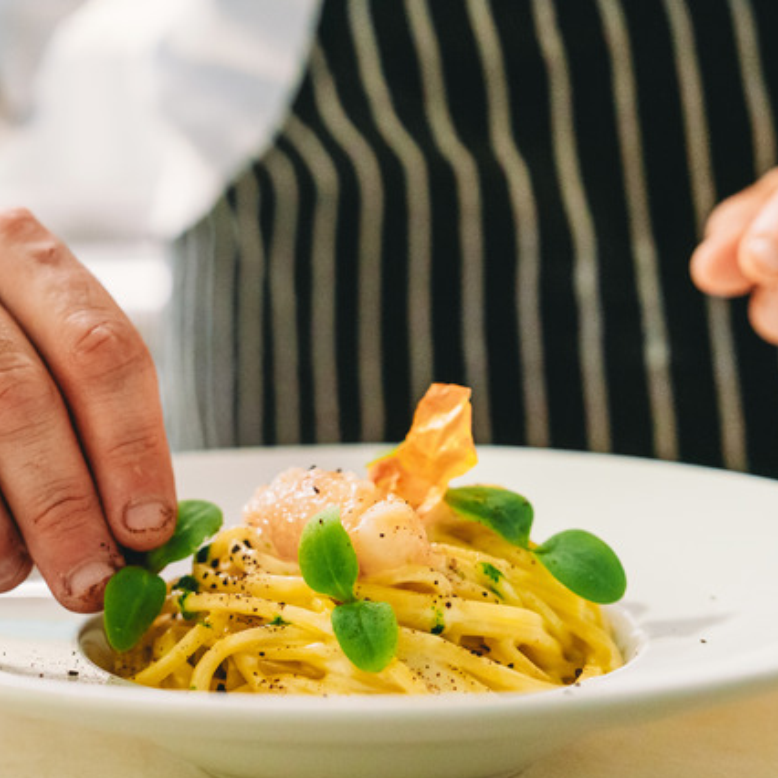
The estimated depth of the shrimp from the camera is 41 centimeters.
The camera's distance to the orange garnish chip comes out to 43 centimeters.
Looking through the camera, the microgreen located at (554, 552) is about 41 centimeters away.
The photo places the point at (367, 629) at a depth of 37 centimeters.
In camera coordinates, the point at (125, 452) has a depth of 40 centimeters.
From the viewpoint of this photo, the point at (108, 417) is 40 centimeters away.
The distance between the lens and the point at (289, 630) is 41 centimeters.
